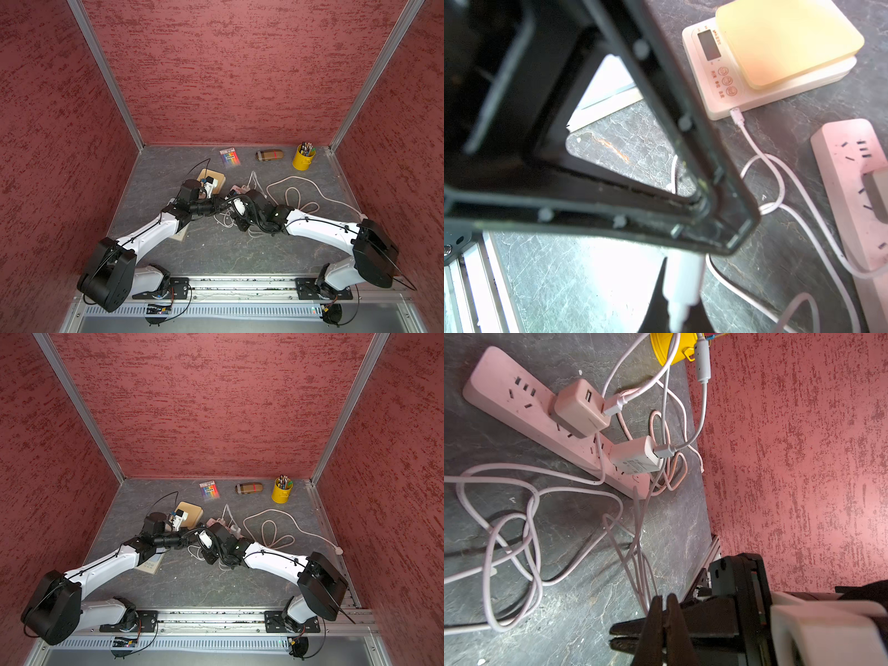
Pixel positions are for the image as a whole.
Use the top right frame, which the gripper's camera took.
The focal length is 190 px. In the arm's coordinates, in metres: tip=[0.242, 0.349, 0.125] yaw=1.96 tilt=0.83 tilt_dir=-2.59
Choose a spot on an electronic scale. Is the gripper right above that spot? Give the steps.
Electronic scale: at (770, 56)
Spot straight below the gripper: (689, 253)
Error right in the image ≈ 0.101 m
Error up in the image ≈ 0.193 m
Image right, in the arm's axes = (cos(yaw), sin(yaw)) = (cos(1.96), sin(1.96)) = (-0.379, 0.925)
Image up, in the arm's axes = (-sin(yaw), cos(yaw)) = (-0.925, -0.379)
Move = error right × image right + error up × image up = 0.101 × (-0.379, 0.925) + 0.193 × (-0.925, -0.379) = (-0.217, 0.020) m
Goal = tip + move = (0.242, 0.349) + (-0.217, 0.020) = (0.025, 0.369) m
Distance to move = √((-0.217)² + 0.020²) = 0.218 m
Lined up (within 0.02 m)? 0.218 ≥ 0.02, so no
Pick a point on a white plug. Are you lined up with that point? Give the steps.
White plug: at (684, 276)
Spot straight below the gripper: (689, 253)
Error right in the image ≈ 0.010 m, after correcting for the viewing angle (in raw pixels, the point is left of the landing spot)
Error up in the image ≈ 0.003 m
Image right, in the arm's axes = (cos(yaw), sin(yaw)) = (cos(1.96), sin(1.96)) = (-0.379, 0.925)
Image up, in the arm's axes = (-sin(yaw), cos(yaw)) = (-0.925, -0.379)
Move = error right × image right + error up × image up = 0.010 × (-0.379, 0.925) + 0.003 × (-0.925, -0.379) = (-0.007, 0.008) m
Goal = tip + move = (0.242, 0.349) + (-0.007, 0.008) = (0.235, 0.357) m
Distance to move = √((-0.007)² + 0.008²) = 0.011 m
Lined up (within 0.02 m)? 0.011 < 0.02, so yes
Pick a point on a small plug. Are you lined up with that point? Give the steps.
Small plug: at (735, 112)
Spot straight below the gripper: (689, 253)
Error right in the image ≈ 0.058 m
Error up in the image ≈ 0.139 m
Image right, in the arm's axes = (cos(yaw), sin(yaw)) = (cos(1.96), sin(1.96)) = (-0.379, 0.925)
Image up, in the arm's axes = (-sin(yaw), cos(yaw)) = (-0.925, -0.379)
Move = error right × image right + error up × image up = 0.058 × (-0.379, 0.925) + 0.139 × (-0.925, -0.379) = (-0.151, 0.001) m
Goal = tip + move = (0.242, 0.349) + (-0.151, 0.001) = (0.091, 0.350) m
Distance to move = √((-0.151)² + 0.001²) = 0.151 m
Lined up (within 0.02 m)? 0.151 ≥ 0.02, so no
